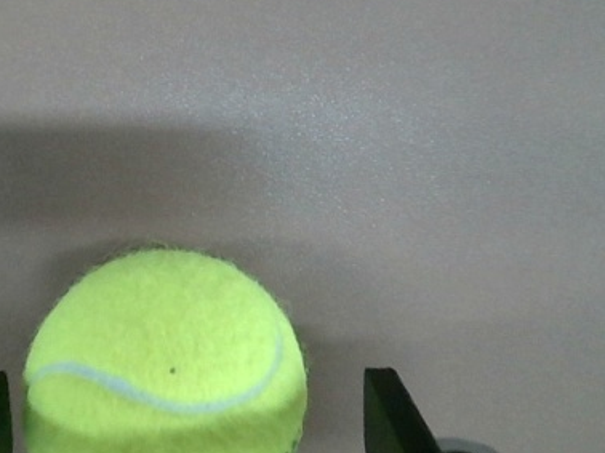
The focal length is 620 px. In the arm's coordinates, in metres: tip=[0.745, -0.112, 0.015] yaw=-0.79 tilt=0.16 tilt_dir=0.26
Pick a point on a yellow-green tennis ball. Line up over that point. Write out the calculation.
Yellow-green tennis ball: at (165, 372)
Going straight down, the gripper lands at: (187, 383)
Offset right in the picture ~ -0.004 m
Offset up in the picture ~ 0.020 m
Picture right, in the arm's axes = (cos(yaw), sin(yaw)) = (cos(-0.79), sin(-0.79)) = (0.704, -0.710)
Picture up, in the arm's axes = (-sin(yaw), cos(yaw)) = (0.710, 0.704)
Move = offset right * picture right + offset up * picture up = -0.004 * (0.704, -0.710) + 0.020 * (0.710, 0.704) = (0.011, 0.017) m
New position = tip + move = (0.745, -0.112) + (0.011, 0.017) = (0.756, -0.095) m
Distance to move = sqrt(0.011**2 + 0.017**2) = 0.02025 m
Lined up to begin with (within 0.02 m)? 0.02025 >= 0.02, so no
